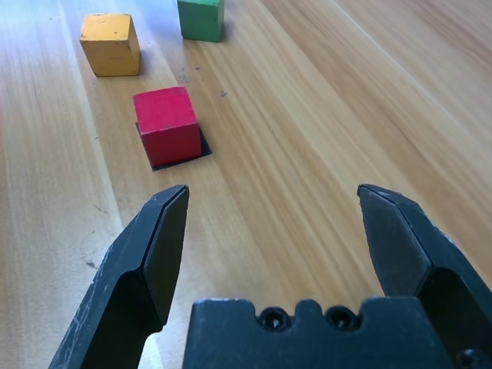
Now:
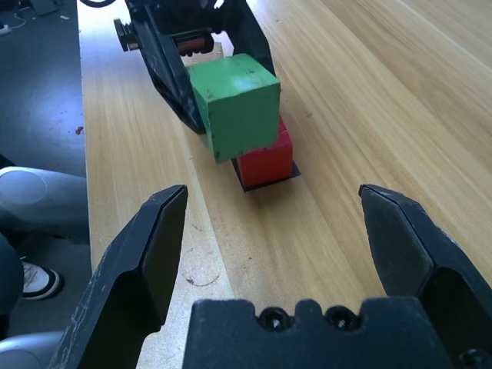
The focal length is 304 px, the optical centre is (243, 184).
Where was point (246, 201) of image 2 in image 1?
[154, 180]
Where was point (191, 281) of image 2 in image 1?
[92, 264]
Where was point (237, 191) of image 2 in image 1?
[146, 170]
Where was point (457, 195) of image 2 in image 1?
[354, 171]
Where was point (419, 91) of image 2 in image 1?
[329, 74]
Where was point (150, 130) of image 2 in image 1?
[52, 107]
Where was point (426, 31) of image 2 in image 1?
[339, 17]
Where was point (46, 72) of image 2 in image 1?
out of view
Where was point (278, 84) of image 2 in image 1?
moved
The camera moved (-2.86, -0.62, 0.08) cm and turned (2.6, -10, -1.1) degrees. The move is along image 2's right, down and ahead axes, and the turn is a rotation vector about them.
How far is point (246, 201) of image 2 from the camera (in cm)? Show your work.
Same point in image 1: (154, 180)
Lens distortion: small
With the camera's turn undone = (154, 180) rotated by (-2.6, 10, 1.1) degrees = (209, 193)
Parallax in x = 209 − 246 = -37 px
Pixels from centre = 209 − 243 = -34 px
Depth = (focal length × move right − pixels from centre × move ahead) ÷ parallax = (304 × (-2.86) − (-34) × 0.08) ÷ (-37) = (-869.44 − (-2.72)) ÷ (-37) = -866.72 ÷ (-37) = 23.4 cm
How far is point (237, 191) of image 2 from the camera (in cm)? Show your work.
Same point in image 1: (146, 170)
Lens distortion: small
With the camera's turn undone = (146, 170) rotated by (-2.6, 10, 1.1) degrees = (202, 183)
Parallax in x = 202 − 237 = -35 px
Pixels from centre = 202 − 243 = -41 px
Depth = (focal length × move right − pixels from centre × move ahead) ÷ parallax = (304 × (-2.86) − (-41) × 0.08) ÷ (-35) = (-869.44 − (-3.28)) ÷ (-35) = -866.16 ÷ (-35) = 24.7 cm
